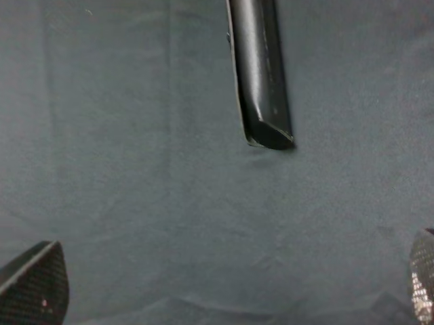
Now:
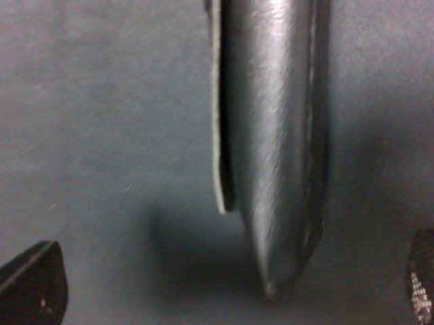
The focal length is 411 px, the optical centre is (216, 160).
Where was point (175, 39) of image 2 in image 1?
[218, 72]
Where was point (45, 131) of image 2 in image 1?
[159, 115]
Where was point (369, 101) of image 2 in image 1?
[313, 94]
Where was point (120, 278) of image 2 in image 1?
[194, 191]
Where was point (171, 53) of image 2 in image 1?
[216, 78]
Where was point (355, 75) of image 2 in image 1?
[304, 82]
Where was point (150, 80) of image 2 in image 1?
[207, 90]
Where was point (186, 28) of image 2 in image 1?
[222, 67]
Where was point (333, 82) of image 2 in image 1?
[293, 86]
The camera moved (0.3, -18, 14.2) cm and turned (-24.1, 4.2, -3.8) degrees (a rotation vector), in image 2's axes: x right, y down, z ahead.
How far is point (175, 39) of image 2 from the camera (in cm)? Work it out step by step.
In image 1: (218, 72)
Lens distortion: small
Without the rotation = (218, 72) rotated by (24.1, -4.2, 3.8) degrees = (198, -142)
Shift in y = -142 − 39 = -181 px
Pixels from centre = -142 − 160 = -302 px
Depth = (focal length × move down − pixels from centre × move ahead) / shift = (411 × (-18) − (-302) × 14.2) / (-181) = (-7398 − (-4288.4)) / (-181) = -3109.6 / (-181) = 17.2 cm
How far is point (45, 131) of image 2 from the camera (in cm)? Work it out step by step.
In image 1: (159, 115)
Lens distortion: small
Without the rotation = (159, 115) rotated by (24.1, -4.2, 3.8) degrees = (126, -89)
Shift in y = -89 − 131 = -220 px
Pixels from centre = -89 − 160 = -249 px
Depth = (focal length × move down − pixels from centre × move ahead) / shift = (411 × (-18) − (-249) × 14.2) / (-220) = (-7398 − (-3535.8)) / (-220) = -3862.2 / (-220) = 17.6 cm
